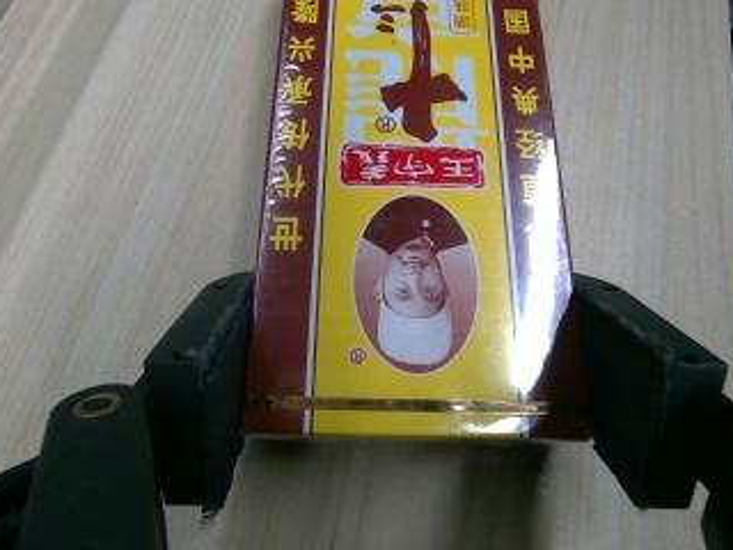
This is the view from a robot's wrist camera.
### depth from camera for pixel (706, 264)
Report lengths in cm.
That's 12.4 centimeters.

### Identify the one closer to the camera: pixel (555, 413) or pixel (424, 452).
The nearer one is pixel (555, 413).

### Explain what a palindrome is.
A palindrome is a word or phrase that reads the same forwards and backwards, such as "level".

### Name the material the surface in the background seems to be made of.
Light-coloured wood or wood laminate.

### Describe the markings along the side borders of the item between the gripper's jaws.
Yellow Chinese characters run along the dark maroon borders.

### What's the z-distance of the box seen at (418, 230) from the camera? Report lengths in cm.
I'd estimate 8.1 centimeters.

### How far away from the viewer does pixel (161, 299) sit? Report lengths in cm.
Looks like 11.2 centimeters.

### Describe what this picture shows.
A black two-jawed gripper is positioned around a yellow and maroon box with Chinese writing and an upside-down portrait, above a pale wood-grain surface.

